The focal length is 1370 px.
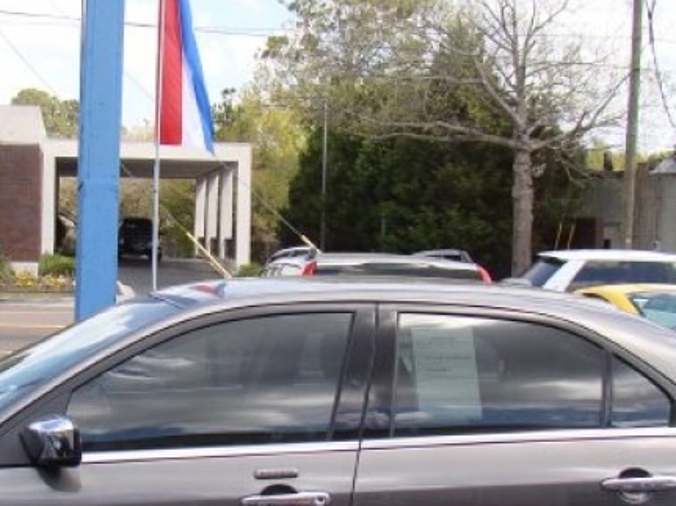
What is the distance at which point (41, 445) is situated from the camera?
3979 millimetres

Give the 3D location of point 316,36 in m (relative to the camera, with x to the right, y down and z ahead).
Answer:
(-0.89, -8.34, 53.78)

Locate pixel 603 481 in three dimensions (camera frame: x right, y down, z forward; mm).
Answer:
(844, 733, 4425)

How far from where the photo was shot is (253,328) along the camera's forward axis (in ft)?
14.6

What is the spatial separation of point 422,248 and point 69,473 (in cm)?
4079

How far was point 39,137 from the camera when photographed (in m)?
40.1

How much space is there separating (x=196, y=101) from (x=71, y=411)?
7.76 m

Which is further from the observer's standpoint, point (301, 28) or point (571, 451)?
point (301, 28)

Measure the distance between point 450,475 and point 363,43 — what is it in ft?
130

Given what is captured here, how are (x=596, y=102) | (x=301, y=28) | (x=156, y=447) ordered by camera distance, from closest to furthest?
(x=156, y=447), (x=596, y=102), (x=301, y=28)

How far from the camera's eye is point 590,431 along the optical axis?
4.55 m

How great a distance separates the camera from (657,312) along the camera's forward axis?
12483 mm

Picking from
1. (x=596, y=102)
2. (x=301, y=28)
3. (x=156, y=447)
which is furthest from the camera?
(x=301, y=28)

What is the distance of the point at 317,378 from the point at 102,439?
2.39 feet

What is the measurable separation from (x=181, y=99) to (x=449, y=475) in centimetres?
766

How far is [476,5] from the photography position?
134ft

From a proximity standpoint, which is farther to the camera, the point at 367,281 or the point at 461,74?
the point at 461,74

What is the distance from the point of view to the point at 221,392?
4.35m

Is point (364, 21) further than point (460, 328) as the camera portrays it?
Yes

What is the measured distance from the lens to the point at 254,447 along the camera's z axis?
4.25 metres

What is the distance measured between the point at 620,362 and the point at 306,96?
135 ft

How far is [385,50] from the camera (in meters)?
42.5

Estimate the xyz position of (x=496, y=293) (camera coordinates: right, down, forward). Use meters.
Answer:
(0.54, 0.14, 4.80)
